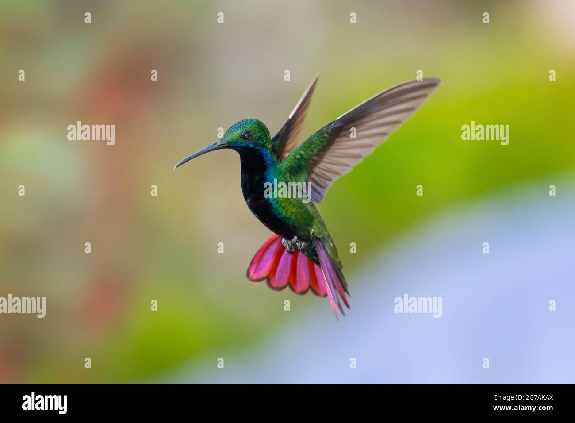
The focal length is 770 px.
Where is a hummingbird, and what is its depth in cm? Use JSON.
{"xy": [314, 173], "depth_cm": 28.3}
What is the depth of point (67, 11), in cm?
38.6
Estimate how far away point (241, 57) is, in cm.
38.3
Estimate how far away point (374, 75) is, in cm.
38.6
